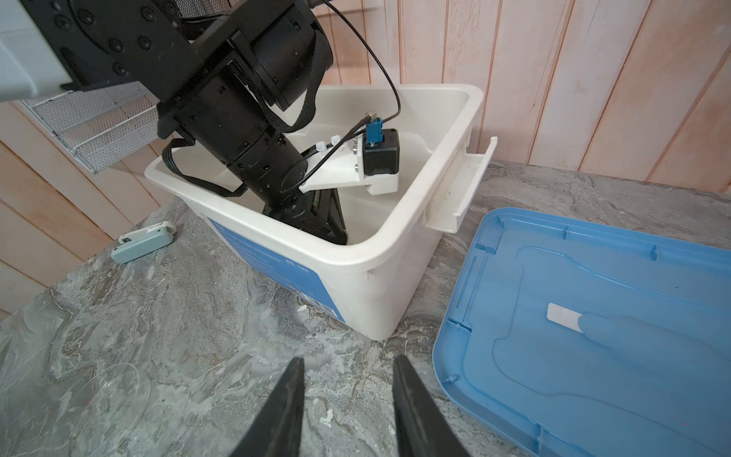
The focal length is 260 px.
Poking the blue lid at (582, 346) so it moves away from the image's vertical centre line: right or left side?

left

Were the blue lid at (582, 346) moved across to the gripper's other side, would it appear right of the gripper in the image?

no

